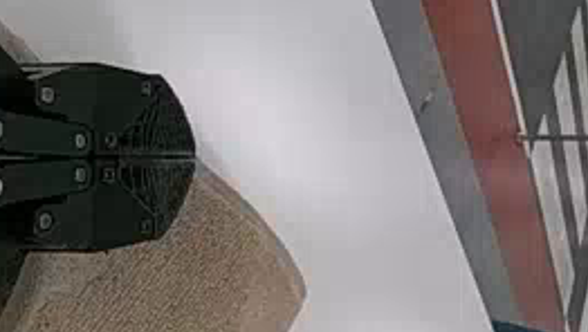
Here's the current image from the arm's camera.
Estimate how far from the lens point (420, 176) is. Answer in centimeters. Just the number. 47.2
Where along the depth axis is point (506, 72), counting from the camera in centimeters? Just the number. 310.2
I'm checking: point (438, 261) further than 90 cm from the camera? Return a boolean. false
